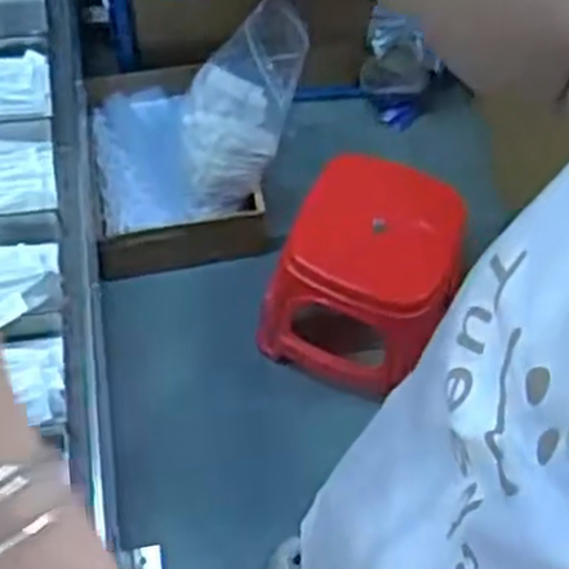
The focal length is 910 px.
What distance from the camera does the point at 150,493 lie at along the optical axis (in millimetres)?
1374

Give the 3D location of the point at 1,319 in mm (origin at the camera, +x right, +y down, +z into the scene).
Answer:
(-356, 44, 1142)

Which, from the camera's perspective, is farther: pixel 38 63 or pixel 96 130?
pixel 96 130

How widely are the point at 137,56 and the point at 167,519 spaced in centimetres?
83.0

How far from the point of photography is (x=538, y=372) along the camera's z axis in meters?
0.301

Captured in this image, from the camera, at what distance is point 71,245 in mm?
1321

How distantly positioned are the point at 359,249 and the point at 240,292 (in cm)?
32.3

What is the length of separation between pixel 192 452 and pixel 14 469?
3.998ft

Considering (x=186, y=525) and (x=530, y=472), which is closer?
(x=530, y=472)

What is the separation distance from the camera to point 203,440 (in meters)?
1.426

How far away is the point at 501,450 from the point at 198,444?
115.3 centimetres

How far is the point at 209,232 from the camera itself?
157.0cm

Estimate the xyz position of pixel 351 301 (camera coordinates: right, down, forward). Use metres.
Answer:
(0.094, 0.024, 1.272)

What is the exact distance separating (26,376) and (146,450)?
0.340 meters

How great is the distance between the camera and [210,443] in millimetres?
1428

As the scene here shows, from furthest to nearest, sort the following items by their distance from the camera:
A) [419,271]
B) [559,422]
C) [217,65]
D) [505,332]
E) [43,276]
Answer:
1. [217,65]
2. [419,271]
3. [43,276]
4. [505,332]
5. [559,422]

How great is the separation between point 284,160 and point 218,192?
0.223 meters

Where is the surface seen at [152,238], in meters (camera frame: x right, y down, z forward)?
(-0.214, -0.075, 1.475)

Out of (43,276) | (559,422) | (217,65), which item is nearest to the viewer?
(559,422)

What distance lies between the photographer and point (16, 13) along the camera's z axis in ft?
4.469

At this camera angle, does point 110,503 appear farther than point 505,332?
Yes

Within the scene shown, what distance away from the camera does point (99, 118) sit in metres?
1.596

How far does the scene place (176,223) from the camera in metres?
1.467
